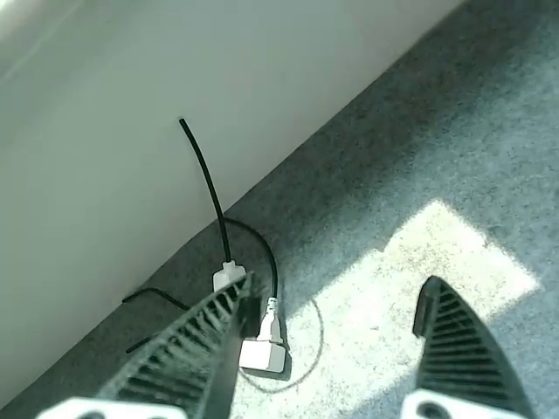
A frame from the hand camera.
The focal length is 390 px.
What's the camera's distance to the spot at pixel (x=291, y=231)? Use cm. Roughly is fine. 39 cm
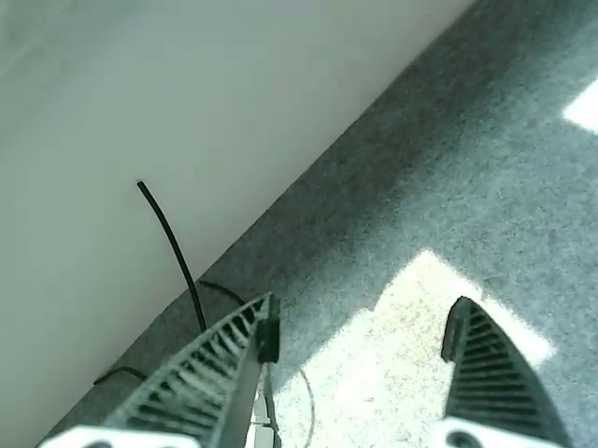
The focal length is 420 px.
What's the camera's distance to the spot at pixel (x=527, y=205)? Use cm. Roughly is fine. 30 cm
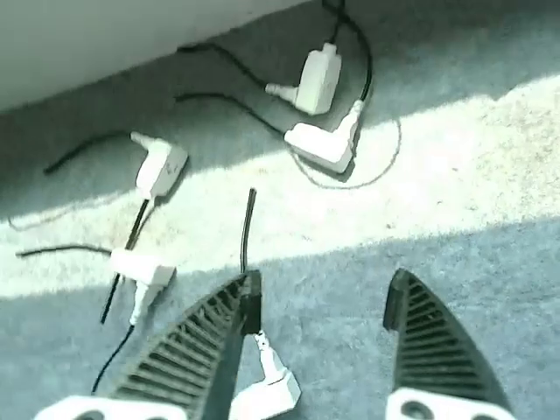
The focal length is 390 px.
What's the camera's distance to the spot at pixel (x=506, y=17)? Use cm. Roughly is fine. 33 cm
